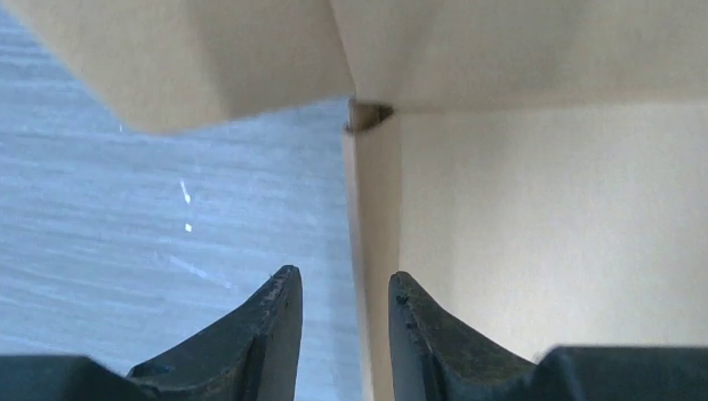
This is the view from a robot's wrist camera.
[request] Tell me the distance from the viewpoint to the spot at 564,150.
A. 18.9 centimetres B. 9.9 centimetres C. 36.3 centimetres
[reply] A
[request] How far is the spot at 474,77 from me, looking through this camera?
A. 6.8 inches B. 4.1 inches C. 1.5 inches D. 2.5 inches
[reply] A
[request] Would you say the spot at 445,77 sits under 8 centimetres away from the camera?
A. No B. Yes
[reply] A
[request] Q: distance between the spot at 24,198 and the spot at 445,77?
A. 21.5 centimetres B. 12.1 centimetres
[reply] A
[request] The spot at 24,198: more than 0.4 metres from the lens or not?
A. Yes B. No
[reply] B
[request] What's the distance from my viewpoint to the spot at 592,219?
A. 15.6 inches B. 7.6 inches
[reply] B
